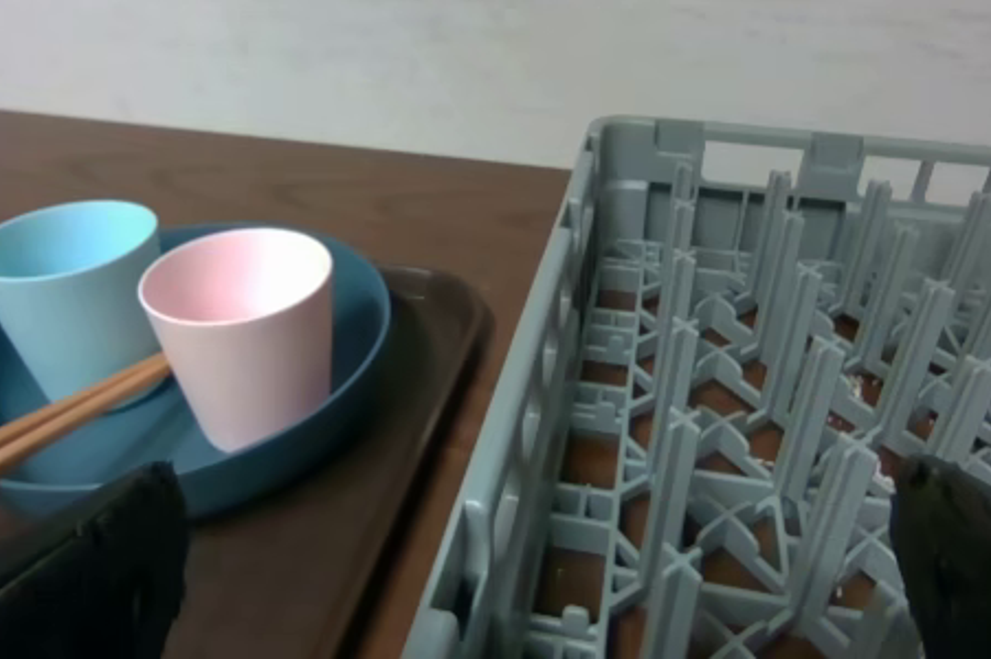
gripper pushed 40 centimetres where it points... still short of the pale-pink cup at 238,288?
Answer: No
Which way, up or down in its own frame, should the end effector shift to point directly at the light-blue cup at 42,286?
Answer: Down
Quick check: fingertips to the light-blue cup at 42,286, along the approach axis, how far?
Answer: 18.2 centimetres
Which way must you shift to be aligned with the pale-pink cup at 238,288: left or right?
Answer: Left
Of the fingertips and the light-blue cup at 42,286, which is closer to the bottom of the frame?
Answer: The fingertips
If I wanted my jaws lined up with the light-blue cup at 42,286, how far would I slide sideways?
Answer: Left by 19.5 centimetres
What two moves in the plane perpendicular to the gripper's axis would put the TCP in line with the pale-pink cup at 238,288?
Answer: Left by 13.1 centimetres; down by 7.5 centimetres
